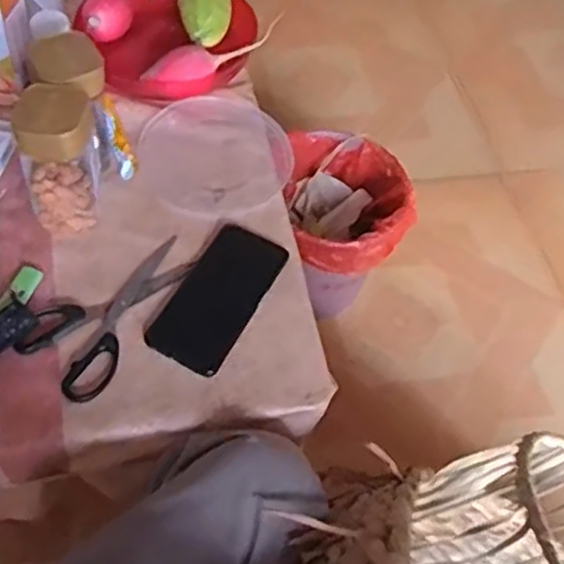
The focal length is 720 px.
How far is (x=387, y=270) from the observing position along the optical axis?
134.1 cm

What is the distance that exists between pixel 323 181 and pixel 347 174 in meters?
0.04

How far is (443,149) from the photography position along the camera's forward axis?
4.934ft

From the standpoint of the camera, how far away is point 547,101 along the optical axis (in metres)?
1.60

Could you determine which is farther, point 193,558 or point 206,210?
point 206,210

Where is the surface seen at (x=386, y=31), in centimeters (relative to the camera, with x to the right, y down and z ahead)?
(21.4, -51.9, 151.8)

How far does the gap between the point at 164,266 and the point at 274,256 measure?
4.38 inches

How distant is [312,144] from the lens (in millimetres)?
1114

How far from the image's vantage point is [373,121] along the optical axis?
1.47m

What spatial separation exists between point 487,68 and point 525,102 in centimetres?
12.5

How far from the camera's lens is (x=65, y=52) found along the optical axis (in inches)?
26.03

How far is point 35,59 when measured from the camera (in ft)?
2.14

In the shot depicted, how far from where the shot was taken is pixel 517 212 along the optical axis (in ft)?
4.39

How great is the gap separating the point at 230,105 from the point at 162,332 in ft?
0.97

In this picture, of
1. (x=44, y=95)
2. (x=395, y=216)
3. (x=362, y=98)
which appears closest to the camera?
(x=44, y=95)

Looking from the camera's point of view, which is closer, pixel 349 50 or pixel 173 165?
pixel 173 165

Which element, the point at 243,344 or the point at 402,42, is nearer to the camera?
the point at 243,344

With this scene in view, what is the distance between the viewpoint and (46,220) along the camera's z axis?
0.70m

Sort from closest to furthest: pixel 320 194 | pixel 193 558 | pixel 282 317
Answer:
pixel 193 558 < pixel 282 317 < pixel 320 194

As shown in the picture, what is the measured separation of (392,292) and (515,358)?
0.765ft

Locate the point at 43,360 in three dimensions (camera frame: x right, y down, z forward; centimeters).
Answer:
(-21.5, 7.0, 63.6)

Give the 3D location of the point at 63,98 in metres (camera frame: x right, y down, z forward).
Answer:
(-0.192, -0.161, 0.619)

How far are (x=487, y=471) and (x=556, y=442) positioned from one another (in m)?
0.15
